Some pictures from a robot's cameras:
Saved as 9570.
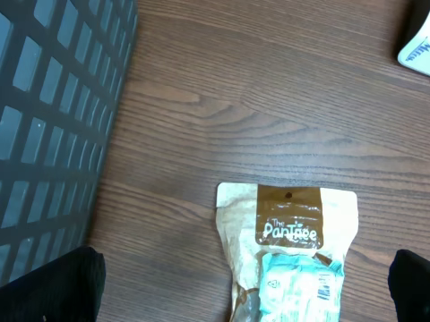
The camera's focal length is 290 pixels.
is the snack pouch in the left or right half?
right
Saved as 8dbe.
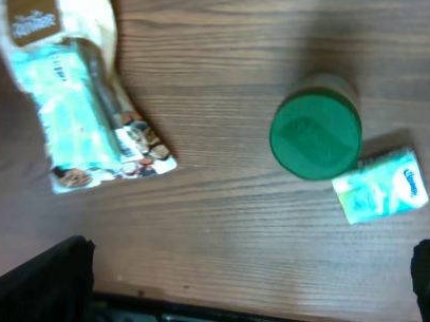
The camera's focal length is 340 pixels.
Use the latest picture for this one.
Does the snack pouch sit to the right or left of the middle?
left
